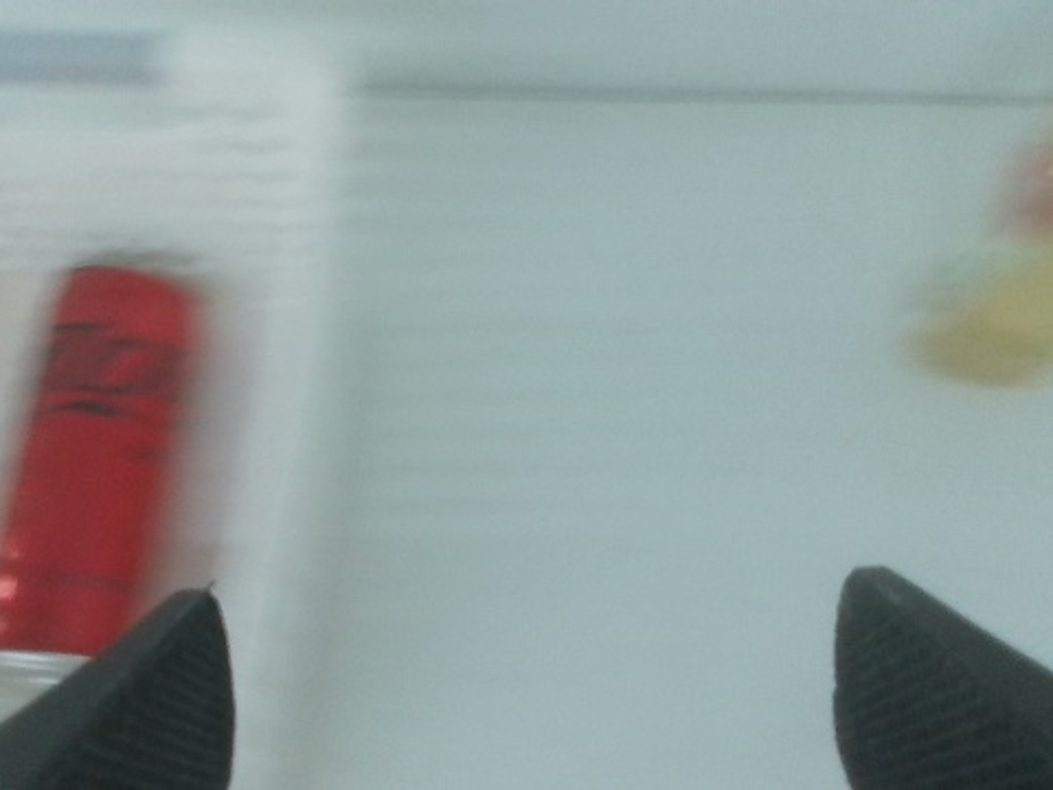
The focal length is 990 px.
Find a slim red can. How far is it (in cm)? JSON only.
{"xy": [58, 584], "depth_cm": 32.9}
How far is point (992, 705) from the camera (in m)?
0.086
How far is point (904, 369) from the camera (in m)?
0.407
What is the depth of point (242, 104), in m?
0.331
